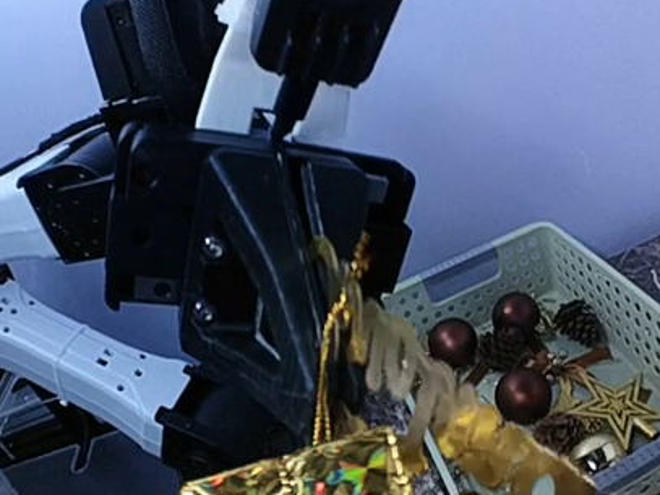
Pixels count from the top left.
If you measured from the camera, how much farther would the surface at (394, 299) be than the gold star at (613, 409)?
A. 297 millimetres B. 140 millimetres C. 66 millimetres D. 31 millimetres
B
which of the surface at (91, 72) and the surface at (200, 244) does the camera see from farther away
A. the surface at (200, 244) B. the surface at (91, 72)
B
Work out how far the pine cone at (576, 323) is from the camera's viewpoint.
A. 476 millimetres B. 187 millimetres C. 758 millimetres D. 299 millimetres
A
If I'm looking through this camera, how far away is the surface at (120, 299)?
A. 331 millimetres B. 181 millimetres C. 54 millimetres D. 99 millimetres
B
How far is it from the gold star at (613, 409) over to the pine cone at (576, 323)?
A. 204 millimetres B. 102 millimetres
B
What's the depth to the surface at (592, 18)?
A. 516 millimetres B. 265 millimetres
A
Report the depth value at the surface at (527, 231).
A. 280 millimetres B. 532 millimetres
B
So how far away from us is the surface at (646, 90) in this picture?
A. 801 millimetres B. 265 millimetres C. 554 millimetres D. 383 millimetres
C
